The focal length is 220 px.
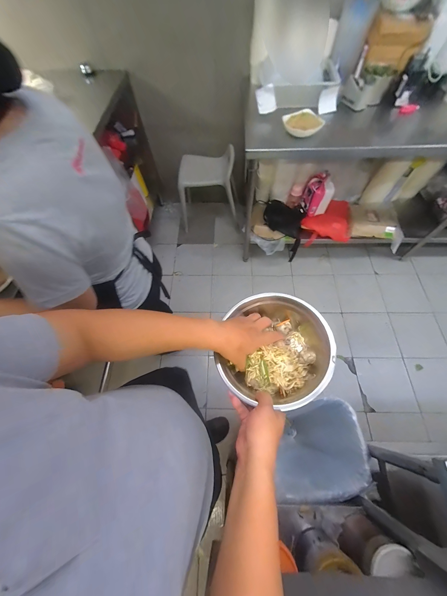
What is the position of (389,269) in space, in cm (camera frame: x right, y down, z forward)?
(128.8, -22.4, 169.6)

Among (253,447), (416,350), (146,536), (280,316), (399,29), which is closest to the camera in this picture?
(146,536)

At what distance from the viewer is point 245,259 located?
5.624 feet

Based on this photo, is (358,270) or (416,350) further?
(358,270)

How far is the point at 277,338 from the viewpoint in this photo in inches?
18.04

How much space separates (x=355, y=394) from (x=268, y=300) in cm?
120.9

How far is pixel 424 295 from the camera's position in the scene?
64.38 inches

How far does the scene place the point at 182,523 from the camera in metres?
0.256

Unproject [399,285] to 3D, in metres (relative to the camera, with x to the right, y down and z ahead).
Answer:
(1.328, -0.092, 1.646)

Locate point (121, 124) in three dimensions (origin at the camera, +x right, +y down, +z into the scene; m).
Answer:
(-0.696, -1.190, 1.495)

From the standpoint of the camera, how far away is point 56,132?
0.372 m

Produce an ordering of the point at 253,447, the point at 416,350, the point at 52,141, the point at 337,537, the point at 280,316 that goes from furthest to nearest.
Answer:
the point at 416,350 > the point at 337,537 > the point at 280,316 > the point at 52,141 > the point at 253,447

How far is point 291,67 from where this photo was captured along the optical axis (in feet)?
3.515

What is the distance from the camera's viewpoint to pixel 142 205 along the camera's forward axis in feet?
4.730

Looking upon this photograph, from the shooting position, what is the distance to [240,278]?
1.639 m

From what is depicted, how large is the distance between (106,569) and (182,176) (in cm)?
173.3

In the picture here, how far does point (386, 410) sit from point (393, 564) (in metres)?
1.017

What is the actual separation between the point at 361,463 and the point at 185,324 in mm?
826

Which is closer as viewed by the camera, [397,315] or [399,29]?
[399,29]

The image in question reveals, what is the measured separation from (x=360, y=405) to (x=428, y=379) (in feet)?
1.571

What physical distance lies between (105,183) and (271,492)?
0.633 m

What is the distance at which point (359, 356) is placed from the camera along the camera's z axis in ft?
4.717

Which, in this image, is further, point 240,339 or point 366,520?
point 366,520
